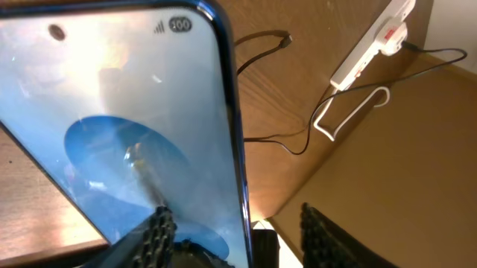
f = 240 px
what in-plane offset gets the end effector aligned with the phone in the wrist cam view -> left: 31mm, up: 50mm
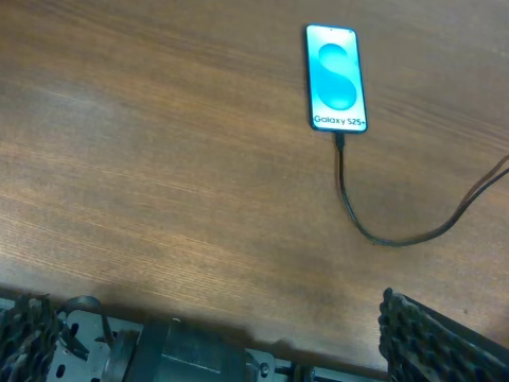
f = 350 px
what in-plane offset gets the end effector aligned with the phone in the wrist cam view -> right: 150mm, up: 20mm
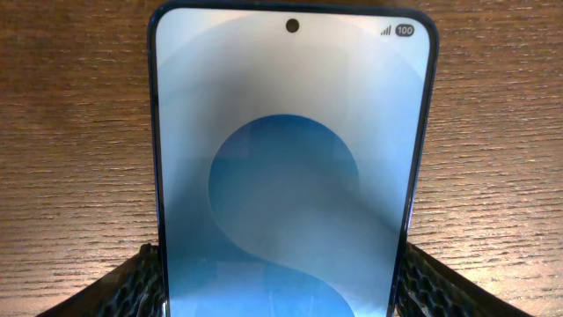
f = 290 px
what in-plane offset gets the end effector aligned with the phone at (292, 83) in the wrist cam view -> right: 4mm, up: 58mm
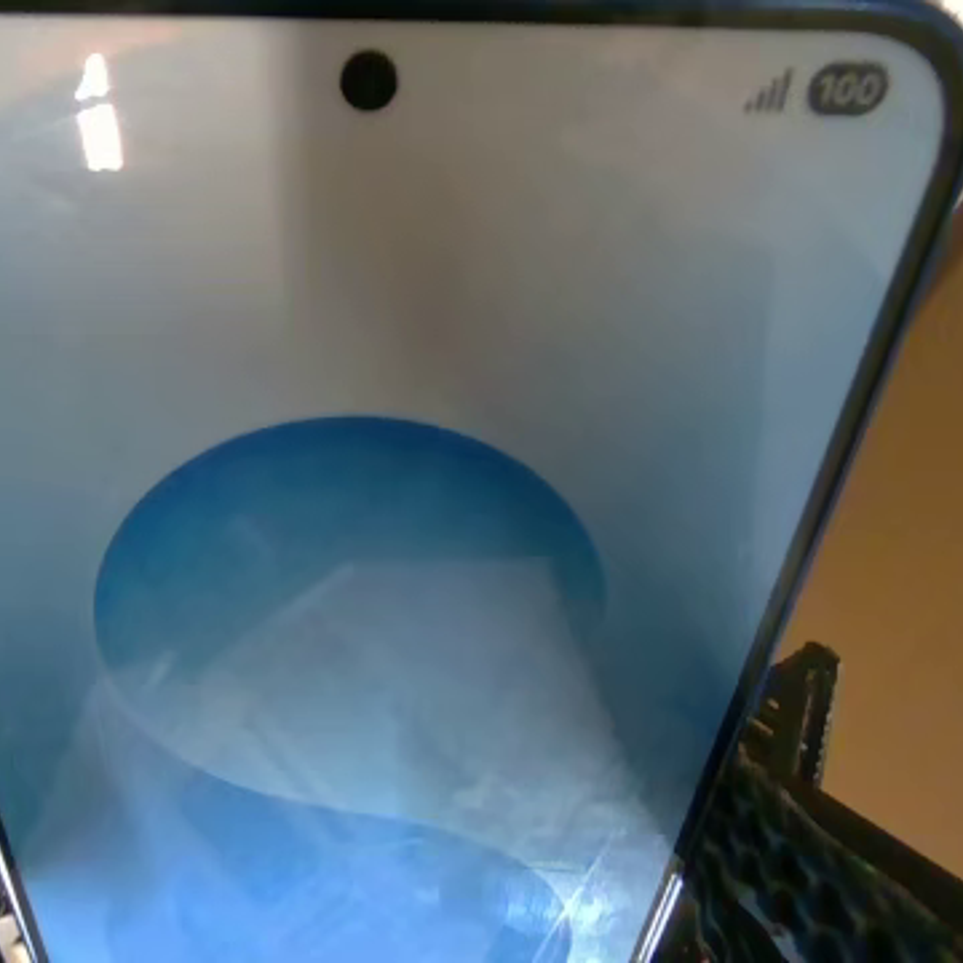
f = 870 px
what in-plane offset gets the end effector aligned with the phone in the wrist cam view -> right: 1mm, up: 56mm
